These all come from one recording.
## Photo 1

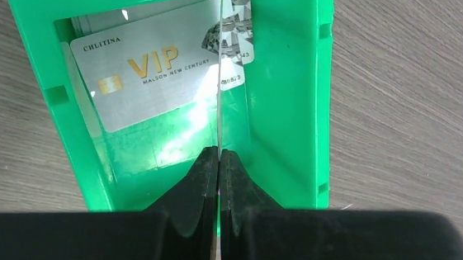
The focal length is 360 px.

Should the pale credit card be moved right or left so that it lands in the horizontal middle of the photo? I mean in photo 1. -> Right.
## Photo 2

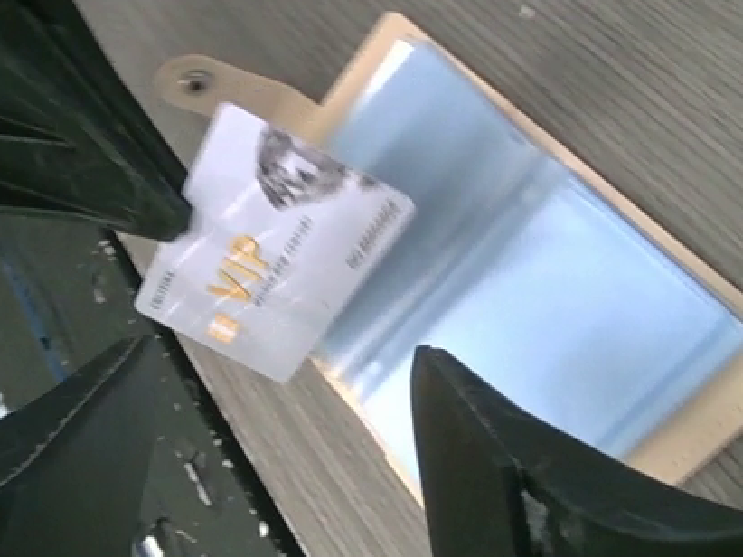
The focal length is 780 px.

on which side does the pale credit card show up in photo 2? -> Left.
